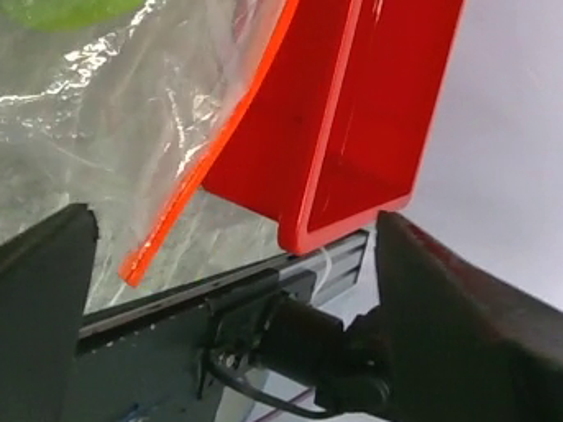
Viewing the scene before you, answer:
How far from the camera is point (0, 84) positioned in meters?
0.23

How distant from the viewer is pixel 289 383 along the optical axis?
56.5 cm

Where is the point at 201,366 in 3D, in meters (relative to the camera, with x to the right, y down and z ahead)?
(-0.059, 0.113, 0.480)

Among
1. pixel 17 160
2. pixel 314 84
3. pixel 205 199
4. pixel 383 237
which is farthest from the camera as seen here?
pixel 205 199

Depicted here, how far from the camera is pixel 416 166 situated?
0.59 meters

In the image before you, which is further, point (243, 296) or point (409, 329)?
point (243, 296)

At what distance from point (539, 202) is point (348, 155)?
271mm

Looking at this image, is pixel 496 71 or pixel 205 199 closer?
pixel 205 199

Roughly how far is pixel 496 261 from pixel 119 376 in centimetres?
52.5

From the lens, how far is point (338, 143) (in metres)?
0.60

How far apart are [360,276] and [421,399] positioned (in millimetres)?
740

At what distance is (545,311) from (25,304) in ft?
0.26

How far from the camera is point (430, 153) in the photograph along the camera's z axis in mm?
788

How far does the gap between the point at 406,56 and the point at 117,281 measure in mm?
356

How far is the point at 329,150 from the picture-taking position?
0.59 meters

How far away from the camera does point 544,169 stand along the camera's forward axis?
0.74 m

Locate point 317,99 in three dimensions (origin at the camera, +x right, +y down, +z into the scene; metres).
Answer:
(0.019, -0.059, 0.337)

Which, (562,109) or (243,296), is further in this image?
(562,109)

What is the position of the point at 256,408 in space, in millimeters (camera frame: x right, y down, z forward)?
(-23, 179, 607)

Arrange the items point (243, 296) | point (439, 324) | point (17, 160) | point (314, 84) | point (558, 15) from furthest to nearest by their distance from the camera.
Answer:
1. point (558, 15)
2. point (243, 296)
3. point (314, 84)
4. point (17, 160)
5. point (439, 324)

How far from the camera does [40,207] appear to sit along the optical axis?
0.920 ft

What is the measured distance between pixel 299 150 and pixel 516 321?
263 millimetres

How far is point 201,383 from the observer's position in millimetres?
488
